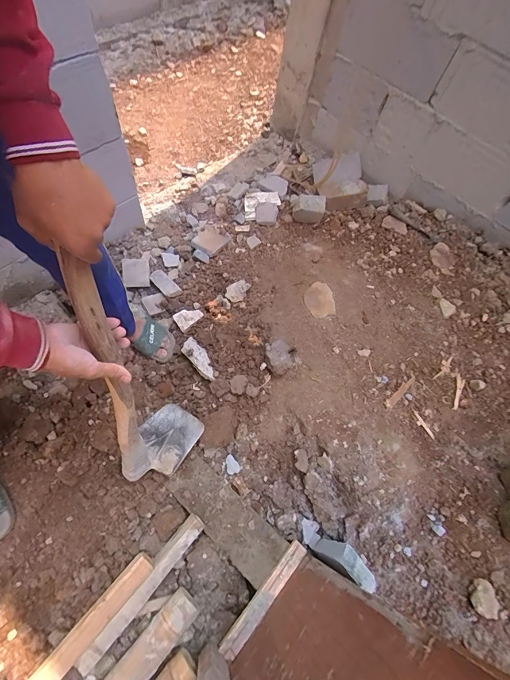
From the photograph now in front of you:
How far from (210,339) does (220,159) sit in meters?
1.004

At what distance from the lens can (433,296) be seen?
1.142m

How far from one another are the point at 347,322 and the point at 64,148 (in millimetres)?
895

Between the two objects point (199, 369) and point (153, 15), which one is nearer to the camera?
point (199, 369)

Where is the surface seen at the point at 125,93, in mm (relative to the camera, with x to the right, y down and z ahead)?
(-684, -1300, 1693)

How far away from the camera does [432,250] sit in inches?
48.52

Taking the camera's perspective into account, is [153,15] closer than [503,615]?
No

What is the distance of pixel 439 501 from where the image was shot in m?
0.791

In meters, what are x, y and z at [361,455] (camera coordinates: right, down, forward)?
(0.281, 0.304, 0.846)

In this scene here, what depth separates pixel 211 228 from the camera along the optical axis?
1.343m

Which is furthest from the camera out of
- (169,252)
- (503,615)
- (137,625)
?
(169,252)

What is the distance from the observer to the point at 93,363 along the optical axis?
46.9 cm

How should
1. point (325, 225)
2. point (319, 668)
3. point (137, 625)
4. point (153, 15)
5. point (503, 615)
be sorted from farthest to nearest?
point (153, 15), point (325, 225), point (137, 625), point (503, 615), point (319, 668)

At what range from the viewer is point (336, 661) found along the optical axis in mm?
442

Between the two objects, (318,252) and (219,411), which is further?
(318,252)

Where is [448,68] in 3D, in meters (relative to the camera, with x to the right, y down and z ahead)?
(0.624, -0.877, 1.034)

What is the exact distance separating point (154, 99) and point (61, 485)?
1852 millimetres

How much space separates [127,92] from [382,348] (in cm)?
185.2

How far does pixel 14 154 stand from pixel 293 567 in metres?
0.961

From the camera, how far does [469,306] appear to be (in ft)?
3.634

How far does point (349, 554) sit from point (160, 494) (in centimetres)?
50.3

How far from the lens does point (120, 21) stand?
1.817 meters

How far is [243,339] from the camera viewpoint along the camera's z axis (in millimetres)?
1001
